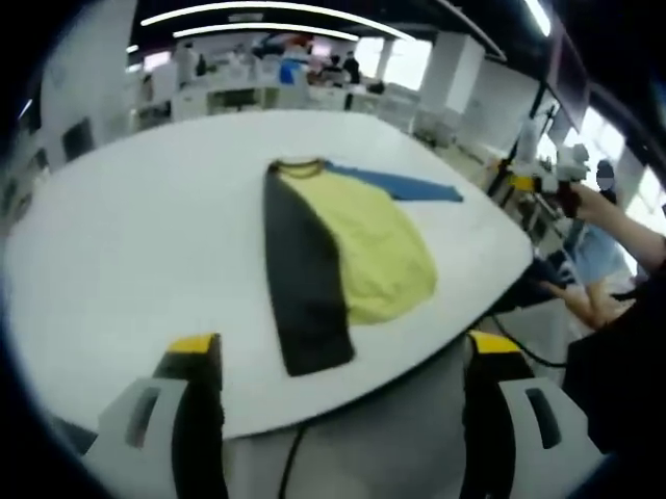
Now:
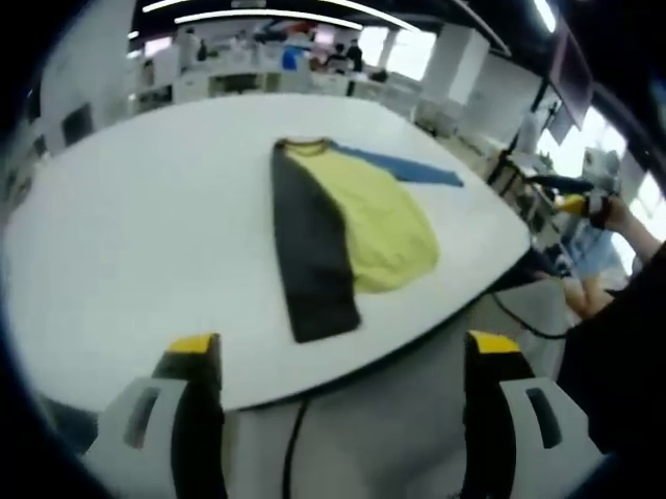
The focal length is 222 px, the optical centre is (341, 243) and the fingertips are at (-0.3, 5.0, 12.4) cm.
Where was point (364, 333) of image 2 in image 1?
[359, 365]
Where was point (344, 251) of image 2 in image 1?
[338, 281]
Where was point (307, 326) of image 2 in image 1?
[299, 360]
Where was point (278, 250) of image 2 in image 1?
[269, 279]
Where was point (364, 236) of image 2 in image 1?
[359, 264]
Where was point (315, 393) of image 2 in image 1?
[311, 423]
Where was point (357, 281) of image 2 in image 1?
[351, 312]
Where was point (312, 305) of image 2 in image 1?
[304, 338]
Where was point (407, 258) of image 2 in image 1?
[403, 285]
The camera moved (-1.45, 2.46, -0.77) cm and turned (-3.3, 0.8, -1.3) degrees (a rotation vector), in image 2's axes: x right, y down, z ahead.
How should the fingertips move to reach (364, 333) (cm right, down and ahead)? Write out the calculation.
Same point in image 1: (359, 365)
Lens distortion: too large to triangulate
Depth: about 26.1 cm
Right of the camera: about 3.0 cm
Down from the camera: about 11.2 cm
Offset = (right, down, depth) - fingertips = (3.0, 11.2, 26.1) - (-0.3, 5.0, 12.4) = (3.3, 6.2, 13.7) cm
Would the fingertips close on that exact spot? no
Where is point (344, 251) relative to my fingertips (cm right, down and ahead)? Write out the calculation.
Same point in image 1: (338, 281)
Lens distortion: small
With the camera's turn undone = (338, 281) rotated by (3.3, -0.8, 1.3) degrees = (334, 268)
Parallax in y = 268 - 251 = 17 px
Pixels from centre = 268 - 243 = 25 px
Depth = (focal length * move down - pixels from centre * move ahead) / parallax = (222 * 2.46 - 25 * (-0.77)) / 17 = (546.12 - (-19.25)) / 17 = 565.37 / 17 = 33.3 cm
Right of the camera: about 0.6 cm
Down from the camera: about 1.1 cm
Offset = (right, down, depth) - fingertips = (0.6, 1.1, 33.3) - (-0.3, 5.0, 12.4) = (0.9, -3.9, 20.9) cm
Would the fingertips close on that exact spot? no
